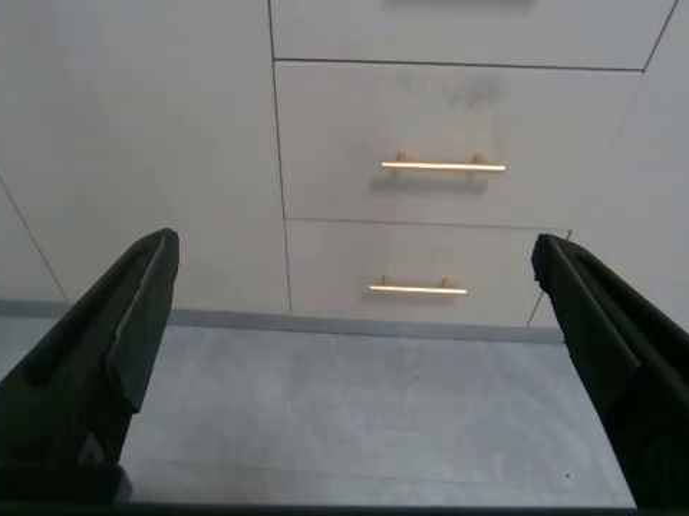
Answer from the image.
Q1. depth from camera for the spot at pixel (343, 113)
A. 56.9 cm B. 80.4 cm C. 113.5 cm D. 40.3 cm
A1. A

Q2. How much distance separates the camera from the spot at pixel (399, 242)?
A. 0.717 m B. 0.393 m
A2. A

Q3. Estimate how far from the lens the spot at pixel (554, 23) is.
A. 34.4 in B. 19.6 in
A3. B

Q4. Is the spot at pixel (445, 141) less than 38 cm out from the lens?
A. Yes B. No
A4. B

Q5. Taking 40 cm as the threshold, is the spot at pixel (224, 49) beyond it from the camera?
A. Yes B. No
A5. A

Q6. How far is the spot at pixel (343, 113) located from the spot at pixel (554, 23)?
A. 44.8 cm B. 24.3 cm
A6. B

